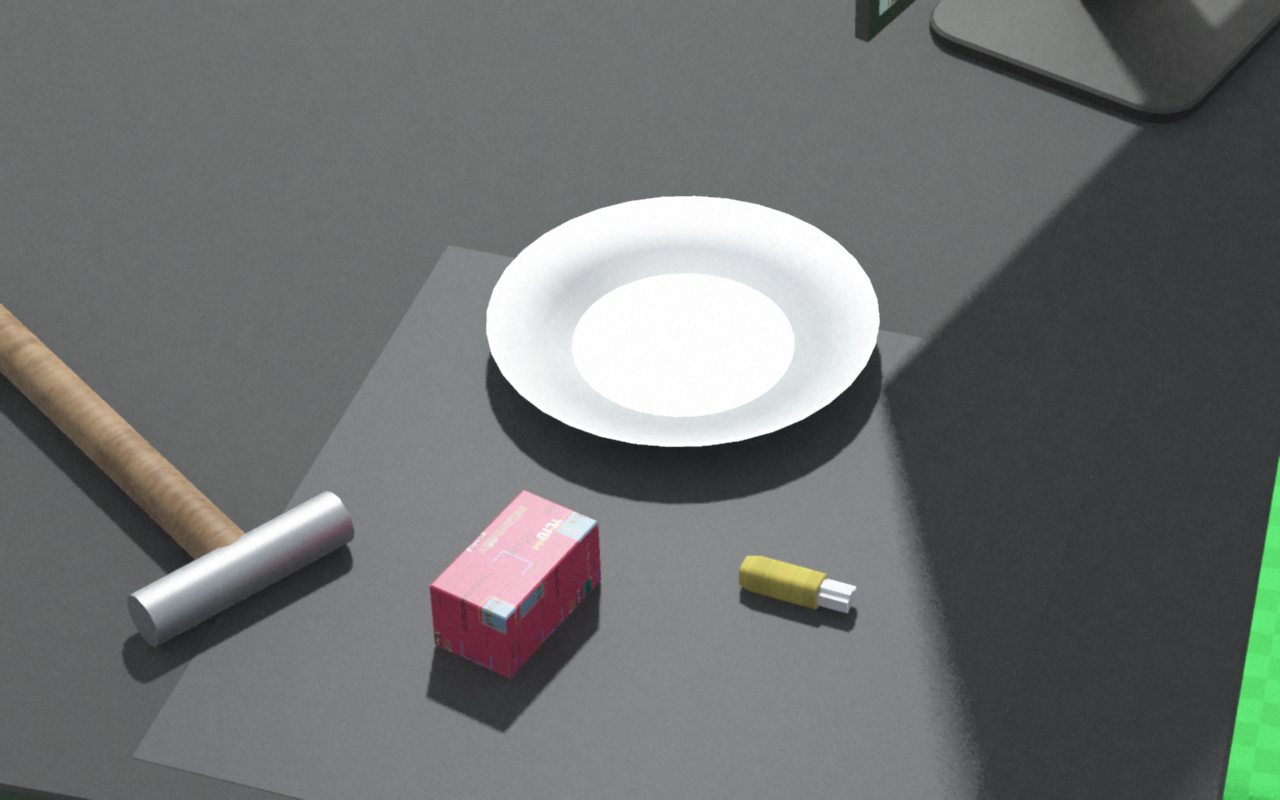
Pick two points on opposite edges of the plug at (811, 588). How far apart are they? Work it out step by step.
Actual size: about 5.5 cm
Edges: (740, 569), (853, 600)
Size in the image = sqrt((853 - 740)^2 + (600 - 569)^2) = 117 px
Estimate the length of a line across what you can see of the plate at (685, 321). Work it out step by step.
Actual size: about 19.7 cm
Edges: (487, 321), (878, 321)
Size in the image = 878 - 487 = 391 px
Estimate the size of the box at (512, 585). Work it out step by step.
Actual size: about 8.7 cm
Edges: (452, 651), (579, 514)
Size in the image = sqrt((579 - 452)^2 + (651 - 514)^2) = 187 px
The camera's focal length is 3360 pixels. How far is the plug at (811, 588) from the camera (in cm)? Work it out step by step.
Depth = focal length * actual size / size in the image = 3360 * 5.5 / 117 = 157.9 cm
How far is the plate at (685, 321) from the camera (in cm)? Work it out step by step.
Depth = focal length * actual size / size in the image = 3360 * 19.7 / 391 = 169.3 cm
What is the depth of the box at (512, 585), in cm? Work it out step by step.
Depth = focal length * actual size / size in the image = 3360 * 8.7 / 187 = 156.3 cm
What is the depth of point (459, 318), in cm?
173.5
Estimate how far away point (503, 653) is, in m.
1.53
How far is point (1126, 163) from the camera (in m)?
1.82
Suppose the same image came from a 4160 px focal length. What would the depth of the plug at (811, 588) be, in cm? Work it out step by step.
Depth = focal length * actual size / size in the image = 4160 * 5.5 / 117 = 195.6 cm
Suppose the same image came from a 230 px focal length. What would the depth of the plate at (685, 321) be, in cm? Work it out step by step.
Depth = focal length * actual size / size in the image = 230 * 19.7 / 391 = 11.6 cm
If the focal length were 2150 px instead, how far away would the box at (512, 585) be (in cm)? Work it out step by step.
Depth = focal length * actual size / size in the image = 2150 * 8.7 / 187 = 100.0 cm
